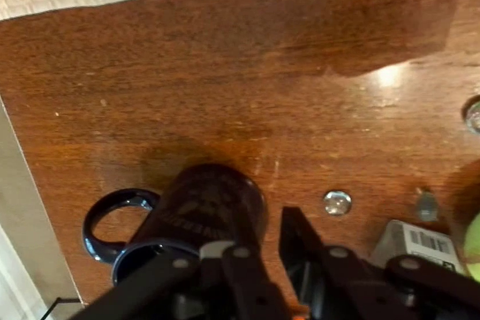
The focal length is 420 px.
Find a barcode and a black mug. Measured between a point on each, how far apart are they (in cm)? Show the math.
Barcode: pixel (422, 239), depth: about 26.2 cm
Black mug: pixel (212, 197), depth: about 26.6 cm
Gap in the image plane: about 13.2 cm
Depth gap = 26.6 - 26.2 = 0.4 cm
Total distance = sqrt(gap in the image plane^2 + depth gap^2) = sqrt(13.2^2 + 0.4^2) = 13.2 cm
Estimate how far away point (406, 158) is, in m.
0.26
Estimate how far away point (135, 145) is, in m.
0.32
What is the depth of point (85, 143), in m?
0.33
